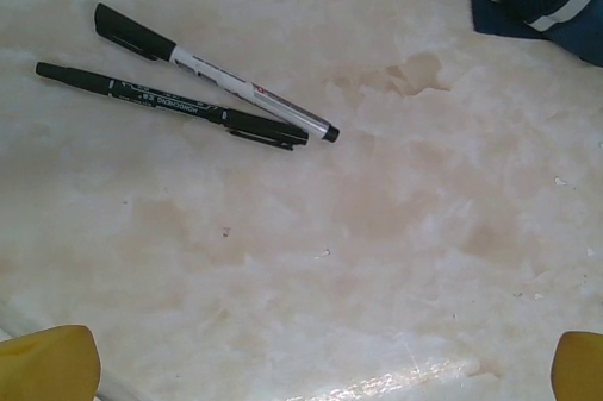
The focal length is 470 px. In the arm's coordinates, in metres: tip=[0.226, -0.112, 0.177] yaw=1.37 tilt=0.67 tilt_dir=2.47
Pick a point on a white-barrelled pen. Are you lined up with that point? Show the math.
White-barrelled pen: at (218, 80)
Where the gripper would land if lowered straight down: (217, 285)
Error right in the picture ≈ -0.003 m
Error up in the picture ≈ 0.111 m
Picture right, in the arm's axes = (cos(yaw), sin(yaw)) = (cos(1.37), sin(1.37)) = (0.199, 0.980)
Picture up, in the arm's axes = (-sin(yaw), cos(yaw)) = (-0.980, 0.199)
Move = error right · picture right + error up · picture up = -0.003 · (0.199, 0.980) + 0.111 · (-0.980, 0.199) = (-0.109, 0.019) m
Goal = tip + move = (0.226, -0.112) + (-0.109, 0.019) = (0.117, -0.093) m
Length of the move = √((-0.109)² + 0.019²) = 0.111 m
Lined up (within 0.02 m)? 0.111 ≥ 0.02, so no
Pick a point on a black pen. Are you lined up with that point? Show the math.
Black pen: at (175, 106)
Where the gripper would land if lowered straight down: (217, 285)
Error right in the picture ≈ -0.025 m
Error up in the picture ≈ 0.093 m
Picture right, in the arm's axes = (cos(yaw), sin(yaw)) = (cos(1.37), sin(1.37)) = (0.199, 0.980)
Picture up, in the arm's axes = (-sin(yaw), cos(yaw)) = (-0.980, 0.199)
Move = error right · picture right + error up · picture up = -0.025 · (0.199, 0.980) + 0.093 · (-0.980, 0.199) = (-0.096, -0.006) m
Goal = tip + move = (0.226, -0.112) + (-0.096, -0.006) = (0.130, -0.118) m
Length of the move = √((-0.096)² + (-0.006)²) = 0.096 m
Lined up (within 0.02 m)? 0.096 ≥ 0.02, so no
